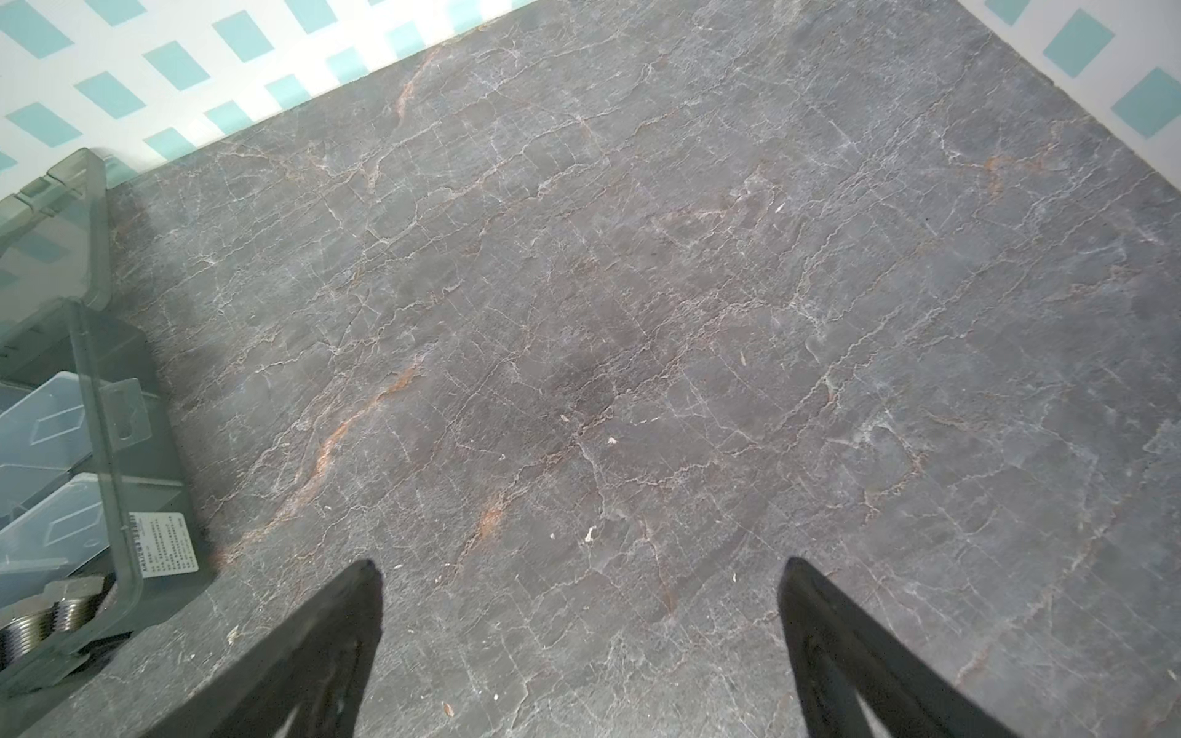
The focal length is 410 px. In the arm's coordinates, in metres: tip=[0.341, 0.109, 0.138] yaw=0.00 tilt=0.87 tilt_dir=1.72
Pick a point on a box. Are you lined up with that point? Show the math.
Box: at (128, 511)
Going straight down, the gripper lands at: (618, 560)
Error right in the picture ~ -0.245 m
Error up in the picture ~ 0.021 m
Picture right, in the arm's axes = (cos(yaw), sin(yaw)) = (cos(0.00), sin(0.00)) = (1.000, 0.000)
Picture up, in the arm's axes = (-sin(yaw), cos(yaw)) = (0.000, 1.000)
Move = error right * picture right + error up * picture up = -0.245 * (1.000, 0.000) + 0.021 * (0.000, 1.000) = (-0.245, 0.021) m
Target = tip + move = (0.341, 0.109) + (-0.245, 0.021) = (0.096, 0.130) m
Distance to move = sqrt((-0.245)**2 + 0.021**2) = 0.246 m
Lined up (within 0.02 m)? 0.246 >= 0.02, so no
